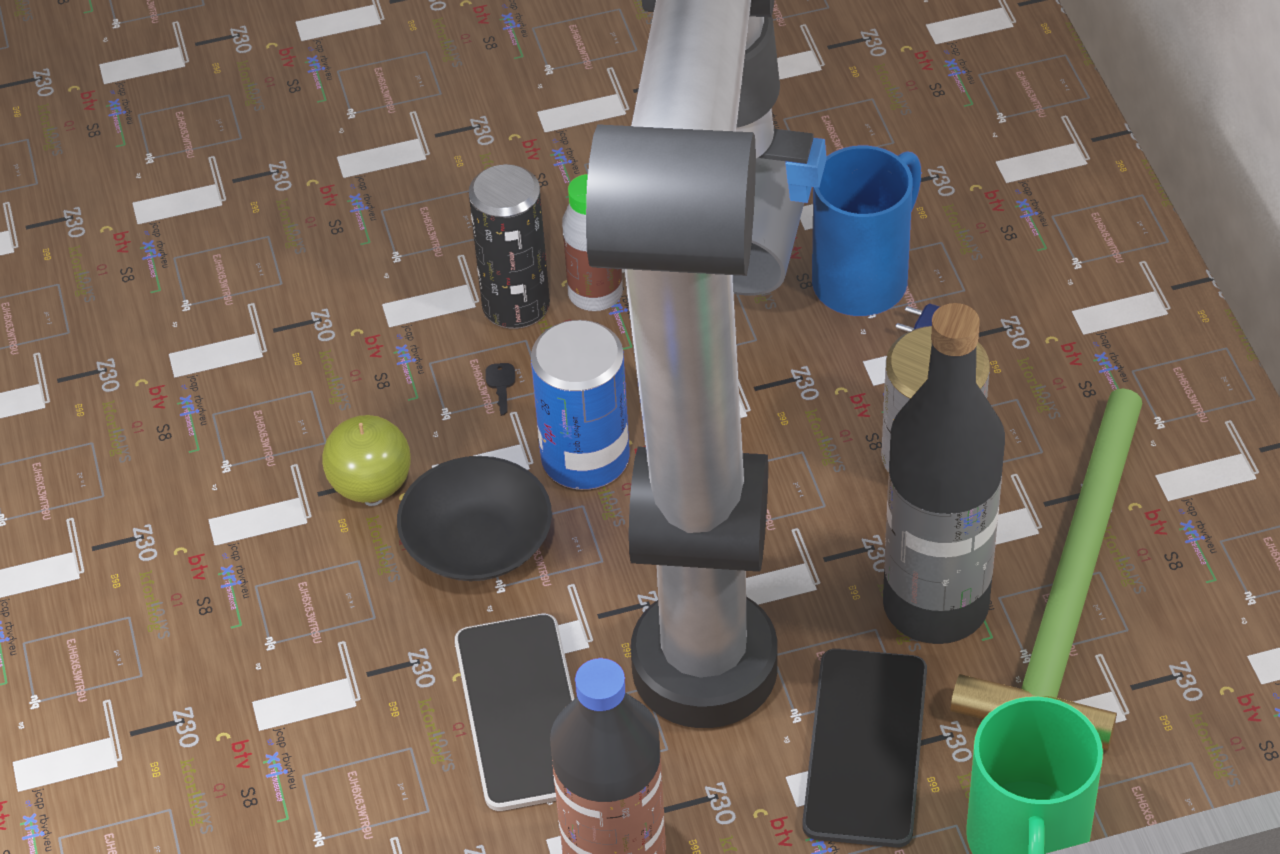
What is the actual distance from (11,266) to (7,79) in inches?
8.52

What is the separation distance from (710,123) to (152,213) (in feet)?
2.827

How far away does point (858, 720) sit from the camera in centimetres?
202.7

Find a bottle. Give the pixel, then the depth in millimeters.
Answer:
(607,768), 1831 millimeters

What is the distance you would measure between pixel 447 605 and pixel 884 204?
1.545 ft

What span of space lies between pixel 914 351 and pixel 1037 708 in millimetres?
303

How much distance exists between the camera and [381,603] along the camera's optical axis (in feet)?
6.940

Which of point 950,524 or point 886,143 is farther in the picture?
point 886,143

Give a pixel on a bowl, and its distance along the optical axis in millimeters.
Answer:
[474, 518], 2156 millimeters

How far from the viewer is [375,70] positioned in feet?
8.092

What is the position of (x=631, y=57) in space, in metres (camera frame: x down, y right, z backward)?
(-0.309, -0.007, -2.465)

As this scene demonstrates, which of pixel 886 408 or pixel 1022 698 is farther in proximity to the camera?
pixel 886 408

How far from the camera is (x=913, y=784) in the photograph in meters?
1.993

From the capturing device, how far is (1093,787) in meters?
1.888

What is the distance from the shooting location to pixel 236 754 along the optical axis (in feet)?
6.686

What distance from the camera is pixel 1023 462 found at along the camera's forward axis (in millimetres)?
2176

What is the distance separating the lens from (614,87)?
8.016 feet

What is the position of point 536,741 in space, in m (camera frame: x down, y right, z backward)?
(0.216, -0.071, -2.026)

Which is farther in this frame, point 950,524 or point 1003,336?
point 1003,336
